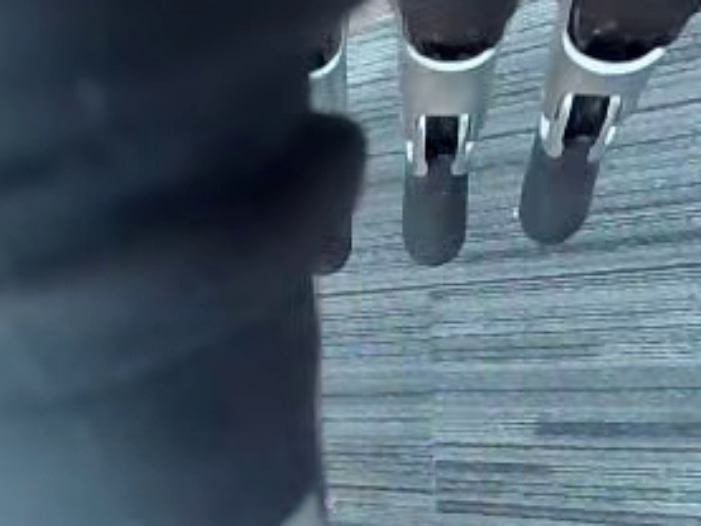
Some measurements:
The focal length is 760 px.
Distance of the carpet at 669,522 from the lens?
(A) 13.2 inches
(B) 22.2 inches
B
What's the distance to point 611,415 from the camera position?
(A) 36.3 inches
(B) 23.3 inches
B
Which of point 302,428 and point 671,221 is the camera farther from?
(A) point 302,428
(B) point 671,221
B
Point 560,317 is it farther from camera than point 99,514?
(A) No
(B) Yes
B
